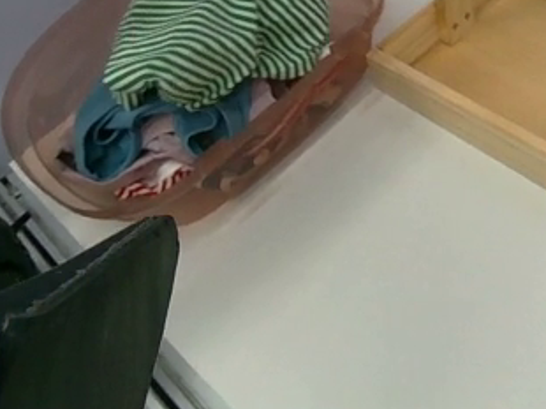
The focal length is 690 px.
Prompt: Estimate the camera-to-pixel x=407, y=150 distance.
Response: ~0.712 m

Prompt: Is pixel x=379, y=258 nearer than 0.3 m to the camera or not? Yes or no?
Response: no

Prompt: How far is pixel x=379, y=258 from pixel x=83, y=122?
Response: ~0.341 m

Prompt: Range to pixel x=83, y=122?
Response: ~0.749 m

